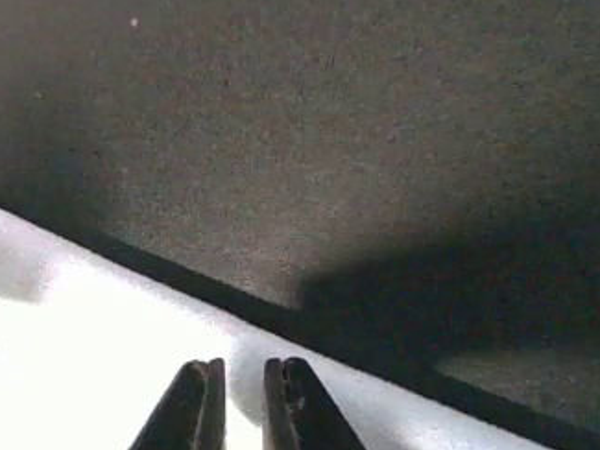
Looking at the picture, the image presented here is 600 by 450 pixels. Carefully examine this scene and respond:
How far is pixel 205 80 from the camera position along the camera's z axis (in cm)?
10.6

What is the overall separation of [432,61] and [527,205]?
0.069ft

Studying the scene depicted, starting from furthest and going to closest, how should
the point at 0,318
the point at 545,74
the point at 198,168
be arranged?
the point at 0,318
the point at 198,168
the point at 545,74

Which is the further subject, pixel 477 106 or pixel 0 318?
pixel 0 318

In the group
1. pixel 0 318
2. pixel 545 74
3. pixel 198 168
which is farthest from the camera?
pixel 0 318

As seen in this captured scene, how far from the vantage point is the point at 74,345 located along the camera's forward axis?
0.12m

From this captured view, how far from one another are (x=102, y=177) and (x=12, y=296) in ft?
0.10

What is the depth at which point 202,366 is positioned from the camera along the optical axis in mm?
92

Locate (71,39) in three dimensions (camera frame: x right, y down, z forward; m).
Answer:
(-0.038, -0.031, 0.114)

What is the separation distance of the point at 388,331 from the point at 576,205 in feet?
0.10

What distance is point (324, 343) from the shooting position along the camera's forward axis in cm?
10.5

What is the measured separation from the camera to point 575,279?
0.298 ft

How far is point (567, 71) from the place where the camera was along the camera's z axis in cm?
8.7

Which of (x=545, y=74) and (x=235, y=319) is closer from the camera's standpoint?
(x=545, y=74)

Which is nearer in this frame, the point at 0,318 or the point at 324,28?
the point at 324,28

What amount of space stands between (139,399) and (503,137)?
70 mm

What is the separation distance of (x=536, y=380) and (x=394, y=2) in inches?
1.99

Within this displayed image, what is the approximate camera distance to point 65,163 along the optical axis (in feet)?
0.39

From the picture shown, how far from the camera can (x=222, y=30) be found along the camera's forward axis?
103mm

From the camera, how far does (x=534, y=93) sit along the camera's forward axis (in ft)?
0.29

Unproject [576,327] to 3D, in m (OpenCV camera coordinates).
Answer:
(0.033, 0.012, 0.092)

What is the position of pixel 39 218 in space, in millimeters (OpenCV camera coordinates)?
(-45, -1, 123)

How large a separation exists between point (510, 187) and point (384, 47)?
24mm
